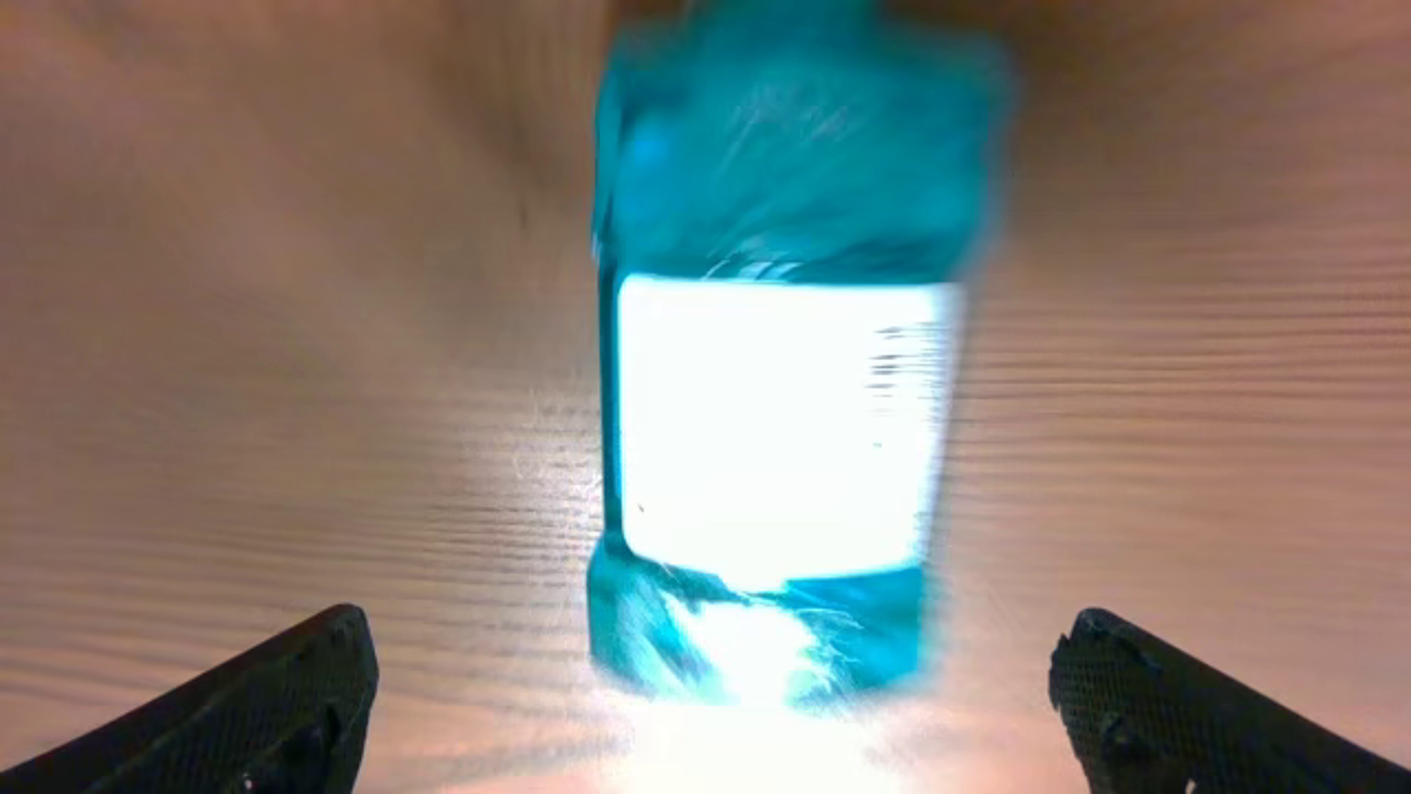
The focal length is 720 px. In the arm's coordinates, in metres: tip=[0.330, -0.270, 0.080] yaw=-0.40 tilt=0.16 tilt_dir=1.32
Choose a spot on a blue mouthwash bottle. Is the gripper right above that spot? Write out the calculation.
Blue mouthwash bottle: at (801, 120)
Spot straight below the gripper: (712, 488)
Error right in the image ≈ 0.015 m
Error up in the image ≈ 0.070 m
Image right, in the arm's axes = (cos(yaw), sin(yaw)) = (cos(-0.40), sin(-0.40)) = (0.921, -0.389)
Image up, in the arm's axes = (-sin(yaw), cos(yaw)) = (0.389, 0.921)
Move = error right × image right + error up × image up = 0.015 × (0.921, -0.389) + 0.070 × (0.389, 0.921) = (0.041, 0.059) m
New position = tip + move = (0.330, -0.270) + (0.041, 0.059) = (0.371, -0.211) m
Length of the move = √(0.041² + 0.059²) = 0.072 m
Lined up (within 0.02 m)? 0.072 ≥ 0.02, so no
